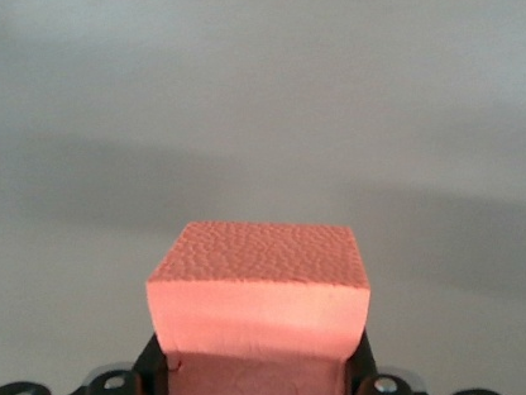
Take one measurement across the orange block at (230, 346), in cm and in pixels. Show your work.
Actual size ≈ 5.2 cm
Edge pixels: (162, 346), (355, 346)
Size in pixels = 355 - 162 = 193 px
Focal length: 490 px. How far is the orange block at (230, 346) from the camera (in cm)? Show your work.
Depth = focal length · actual size / size in pixels = 490 · 5.2 / 193 = 13.2 cm
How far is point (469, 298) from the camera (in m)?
0.38
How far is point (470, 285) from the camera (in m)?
0.37
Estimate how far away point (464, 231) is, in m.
0.36
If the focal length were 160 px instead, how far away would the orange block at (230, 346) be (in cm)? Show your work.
Depth = focal length · actual size / size in pixels = 160 · 5.2 / 193 = 4.3 cm
